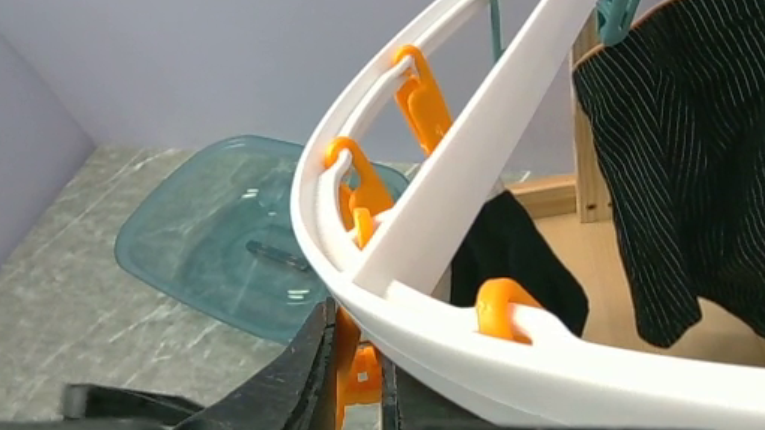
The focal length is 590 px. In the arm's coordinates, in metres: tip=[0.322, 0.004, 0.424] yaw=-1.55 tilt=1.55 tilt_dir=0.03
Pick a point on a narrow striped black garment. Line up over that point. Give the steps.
Narrow striped black garment: at (702, 158)
Going straight down, the gripper lands at: (363, 317)
Error right in the picture ≈ 0.154 m
Error up in the picture ≈ 0.186 m
Picture right, in the arm's axes = (cos(yaw), sin(yaw)) = (cos(-1.55), sin(-1.55)) = (0.021, -1.000)
Picture up, in the arm's axes = (-sin(yaw), cos(yaw)) = (1.000, 0.021)
Move = error right × picture right + error up × picture up = 0.154 × (0.021, -1.000) + 0.186 × (1.000, 0.021) = (0.189, -0.150) m
Target = tip + move = (0.322, 0.004) + (0.189, -0.150) = (0.511, -0.146) m
Length of the move = √(0.189² + (-0.150)²) = 0.241 m
Lined up before the move (within 0.02 m)? 0.241 ≥ 0.02, so no
